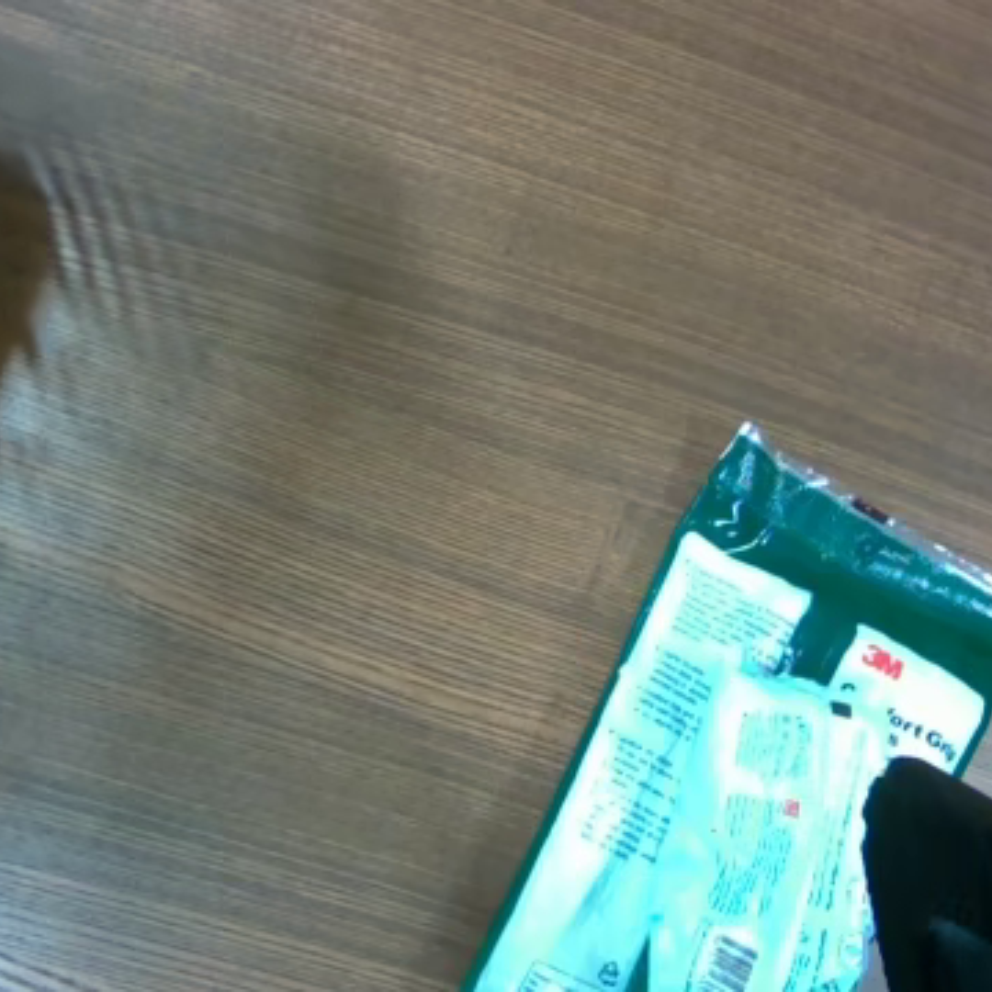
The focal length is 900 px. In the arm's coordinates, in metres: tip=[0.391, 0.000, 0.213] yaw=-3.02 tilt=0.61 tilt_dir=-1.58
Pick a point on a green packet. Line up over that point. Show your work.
Green packet: pixel (806, 593)
Where the gripper would land: (338, 685)
Error right in the picture ≈ 0.168 m
Error up in the picture ≈ 0.033 m
Picture right, in the arm's axes = (cos(yaw), sin(yaw)) = (cos(-3.02), sin(-3.02)) = (-0.993, -0.121)
Picture up, in the arm's axes = (-sin(yaw), cos(yaw)) = (0.121, -0.993)
Move = error right × picture right + error up × picture up = 0.168 × (-0.993, -0.121) + 0.033 × (0.121, -0.993) = (-0.163, -0.053) m
Target = tip + move = (0.391, 0.000) + (-0.163, -0.053) = (0.228, -0.053) m
Length of the move = √((-0.163)² + (-0.053)²) = 0.171 m
Lined up already (within 0.02 m)? 0.171 ≥ 0.02, so no
